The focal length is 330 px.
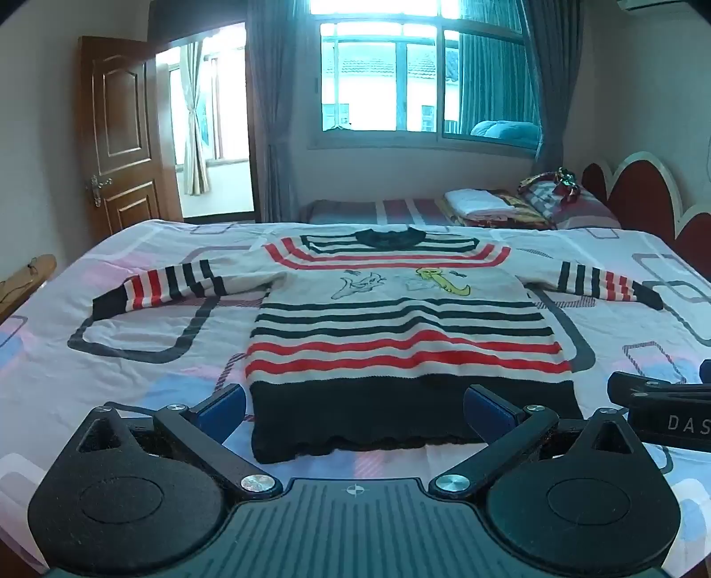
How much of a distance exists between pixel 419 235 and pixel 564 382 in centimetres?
45.3

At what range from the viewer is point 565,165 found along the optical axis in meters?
1.855

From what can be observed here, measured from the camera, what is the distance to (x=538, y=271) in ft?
1.840

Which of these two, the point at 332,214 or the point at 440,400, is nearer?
the point at 440,400

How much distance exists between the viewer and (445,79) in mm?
1750

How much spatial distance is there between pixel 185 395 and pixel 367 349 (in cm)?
21.4

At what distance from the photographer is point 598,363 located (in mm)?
344

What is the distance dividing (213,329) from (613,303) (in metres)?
0.663

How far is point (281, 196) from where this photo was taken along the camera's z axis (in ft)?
6.364

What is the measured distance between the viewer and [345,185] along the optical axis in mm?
2038

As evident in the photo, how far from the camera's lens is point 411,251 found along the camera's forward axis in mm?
635

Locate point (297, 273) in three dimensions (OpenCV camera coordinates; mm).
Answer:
(-98, -53, 544)

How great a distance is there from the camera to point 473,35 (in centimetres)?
160.7

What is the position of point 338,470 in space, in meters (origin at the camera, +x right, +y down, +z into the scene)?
(-0.015, 0.137, 0.251)

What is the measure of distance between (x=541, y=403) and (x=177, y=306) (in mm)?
514

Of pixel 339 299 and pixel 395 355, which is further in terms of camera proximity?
pixel 339 299

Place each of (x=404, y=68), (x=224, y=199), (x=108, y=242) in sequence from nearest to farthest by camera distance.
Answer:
(x=108, y=242) → (x=404, y=68) → (x=224, y=199)

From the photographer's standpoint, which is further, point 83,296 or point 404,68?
point 404,68

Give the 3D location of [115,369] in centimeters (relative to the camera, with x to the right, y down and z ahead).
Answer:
(-31.1, 8.3, 33.7)

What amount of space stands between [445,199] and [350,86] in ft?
3.275

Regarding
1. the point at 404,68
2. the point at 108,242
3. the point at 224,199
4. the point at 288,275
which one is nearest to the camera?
the point at 288,275

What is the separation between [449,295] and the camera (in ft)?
1.606

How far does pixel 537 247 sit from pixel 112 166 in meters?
2.129
